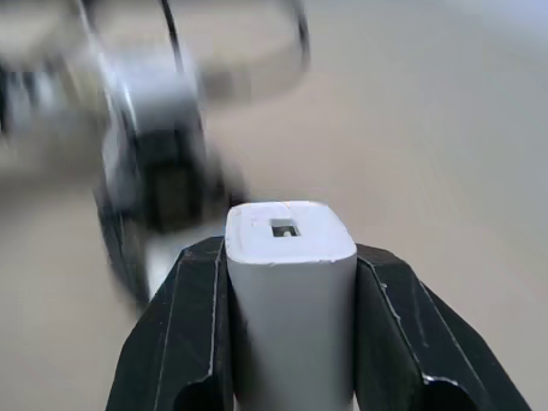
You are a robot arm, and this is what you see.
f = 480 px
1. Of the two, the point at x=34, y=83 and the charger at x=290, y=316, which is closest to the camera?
the charger at x=290, y=316
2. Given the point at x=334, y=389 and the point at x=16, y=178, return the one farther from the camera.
the point at x=16, y=178
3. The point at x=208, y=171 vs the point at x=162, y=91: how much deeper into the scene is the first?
roughly 0.036 m
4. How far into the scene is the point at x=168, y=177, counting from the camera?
roughly 0.256 m
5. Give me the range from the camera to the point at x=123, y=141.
roughly 0.242 m
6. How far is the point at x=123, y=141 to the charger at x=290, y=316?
roughly 0.193 m
